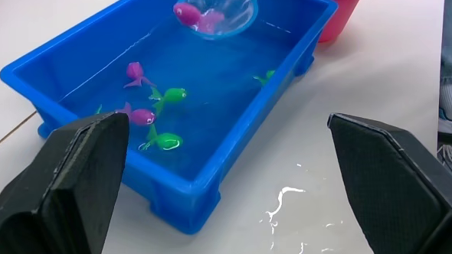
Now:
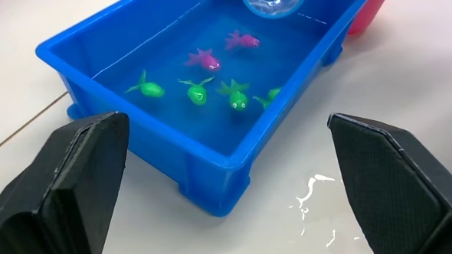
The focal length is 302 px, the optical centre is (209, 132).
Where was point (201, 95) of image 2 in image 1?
moved
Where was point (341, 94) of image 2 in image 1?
[312, 104]
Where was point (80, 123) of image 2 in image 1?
on the gripper
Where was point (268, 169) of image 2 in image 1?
[239, 183]
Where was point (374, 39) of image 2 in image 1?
[345, 47]
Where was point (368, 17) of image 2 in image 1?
[337, 28]
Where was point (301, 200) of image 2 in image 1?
[271, 214]
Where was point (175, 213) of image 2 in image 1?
[146, 232]
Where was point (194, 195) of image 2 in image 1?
[164, 214]
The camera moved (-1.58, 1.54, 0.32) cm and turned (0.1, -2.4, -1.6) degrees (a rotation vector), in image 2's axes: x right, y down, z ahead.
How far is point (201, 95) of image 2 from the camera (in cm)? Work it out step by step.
Same point in image 1: it moved, so can't triangulate
Depth by eye: about 29.0 cm
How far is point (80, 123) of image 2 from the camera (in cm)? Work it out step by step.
Same point in image 1: it moves with the camera, so can't triangulate
Depth by eye: about 7.7 cm
